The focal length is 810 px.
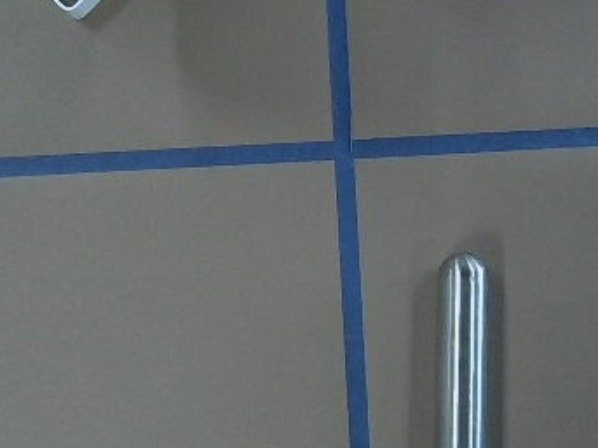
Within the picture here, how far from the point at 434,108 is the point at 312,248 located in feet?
0.30

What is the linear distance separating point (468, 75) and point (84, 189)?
0.650 ft

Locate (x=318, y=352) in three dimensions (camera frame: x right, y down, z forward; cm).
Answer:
(1.0, 6.4, 39.9)

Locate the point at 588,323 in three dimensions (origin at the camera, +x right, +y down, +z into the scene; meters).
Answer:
(0.144, 0.049, 0.393)

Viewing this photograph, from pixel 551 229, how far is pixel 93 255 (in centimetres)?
22.7

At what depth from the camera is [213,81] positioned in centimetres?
40.8

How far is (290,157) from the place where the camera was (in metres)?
0.40

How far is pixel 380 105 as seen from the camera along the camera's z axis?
15.87 inches

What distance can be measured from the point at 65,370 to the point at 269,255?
11.4 centimetres

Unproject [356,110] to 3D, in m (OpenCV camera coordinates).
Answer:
(0.029, -0.056, 0.404)

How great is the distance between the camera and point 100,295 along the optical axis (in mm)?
405

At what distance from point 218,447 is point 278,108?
0.17 metres

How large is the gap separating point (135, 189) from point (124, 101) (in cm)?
4.4

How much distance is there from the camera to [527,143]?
399mm

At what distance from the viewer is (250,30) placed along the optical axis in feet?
1.34

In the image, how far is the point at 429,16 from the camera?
0.40 metres

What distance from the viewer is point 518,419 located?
39.3 centimetres

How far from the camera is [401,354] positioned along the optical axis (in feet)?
1.30
